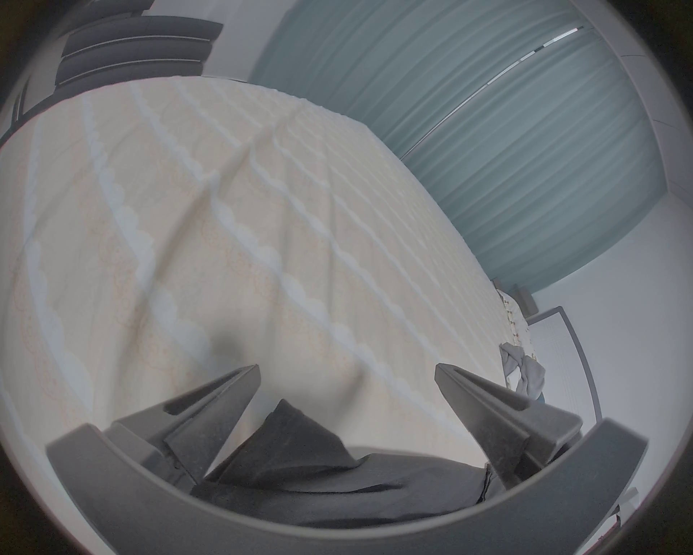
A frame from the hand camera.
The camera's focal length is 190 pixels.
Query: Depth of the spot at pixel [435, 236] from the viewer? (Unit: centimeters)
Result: 51.8 cm
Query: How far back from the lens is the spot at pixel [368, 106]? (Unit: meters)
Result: 1.069 m
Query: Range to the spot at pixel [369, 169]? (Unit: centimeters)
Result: 42.4 cm
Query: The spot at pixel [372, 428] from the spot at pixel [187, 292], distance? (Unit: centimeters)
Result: 16.5 cm
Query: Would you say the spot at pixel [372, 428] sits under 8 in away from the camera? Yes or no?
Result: yes
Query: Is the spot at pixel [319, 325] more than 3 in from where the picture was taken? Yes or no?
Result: yes
